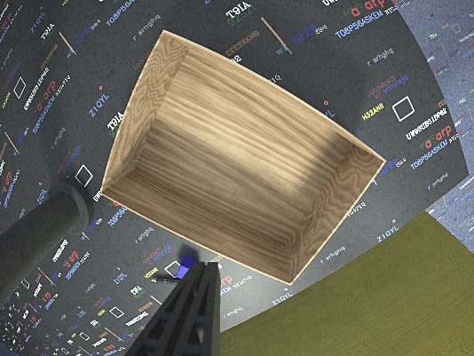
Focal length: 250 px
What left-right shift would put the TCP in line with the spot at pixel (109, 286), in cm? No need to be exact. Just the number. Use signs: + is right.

-28

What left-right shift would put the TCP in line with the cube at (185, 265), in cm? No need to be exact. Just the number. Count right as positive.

-10

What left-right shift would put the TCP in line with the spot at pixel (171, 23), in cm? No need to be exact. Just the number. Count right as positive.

-9

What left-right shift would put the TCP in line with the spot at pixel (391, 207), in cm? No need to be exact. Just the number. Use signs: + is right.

+20

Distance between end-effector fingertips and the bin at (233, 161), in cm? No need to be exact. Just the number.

23

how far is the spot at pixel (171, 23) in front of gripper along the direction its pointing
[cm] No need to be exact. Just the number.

22

